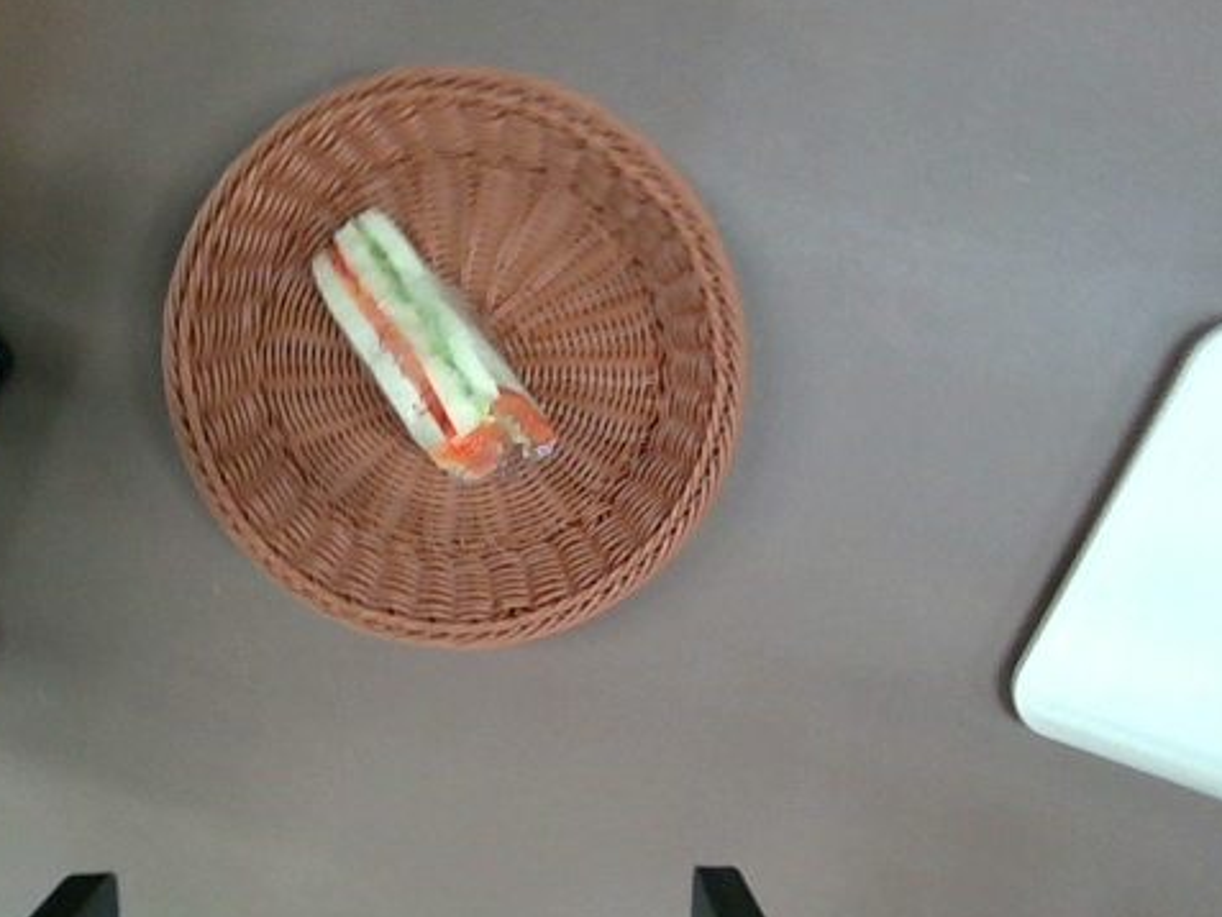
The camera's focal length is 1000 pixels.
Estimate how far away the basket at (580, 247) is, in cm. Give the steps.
Real size ≈ 29.2 cm
Edge pixels: (165, 357), (744, 357)
Size in pixels = 744 − 165 = 579 px
Distance from the camera = focal length × real size ÷ size in pixels = 1000 × 29.2 ÷ 579 = 50.4 cm
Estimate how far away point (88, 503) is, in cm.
57.7
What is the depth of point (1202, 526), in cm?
57.0
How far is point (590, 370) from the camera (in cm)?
53.9
